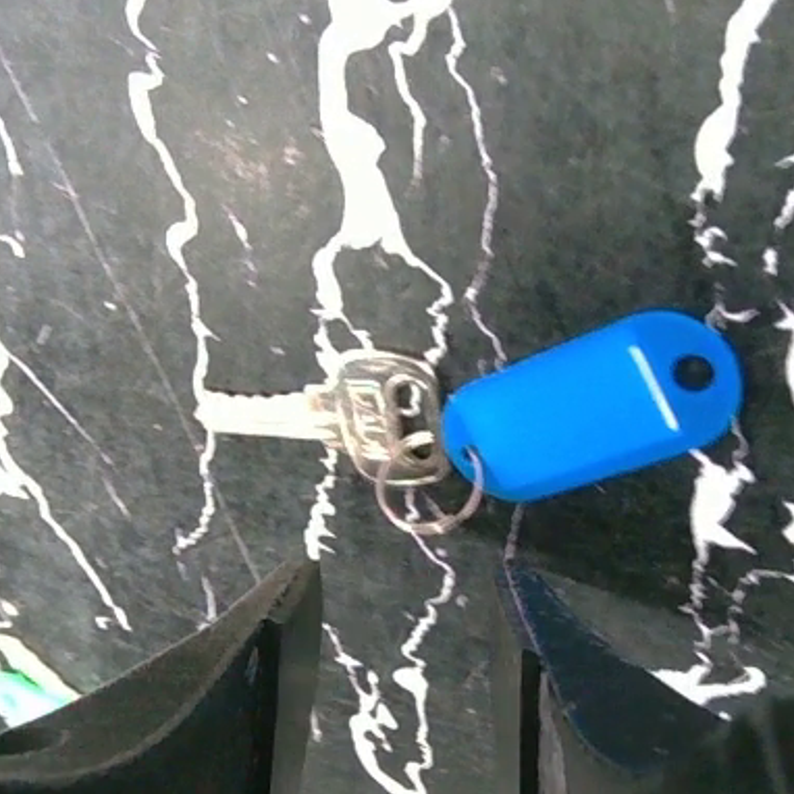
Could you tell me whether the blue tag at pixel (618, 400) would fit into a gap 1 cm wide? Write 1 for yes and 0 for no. 0
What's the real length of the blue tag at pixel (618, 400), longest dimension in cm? 4.8 cm
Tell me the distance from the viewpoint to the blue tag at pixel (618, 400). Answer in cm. 12.9 cm
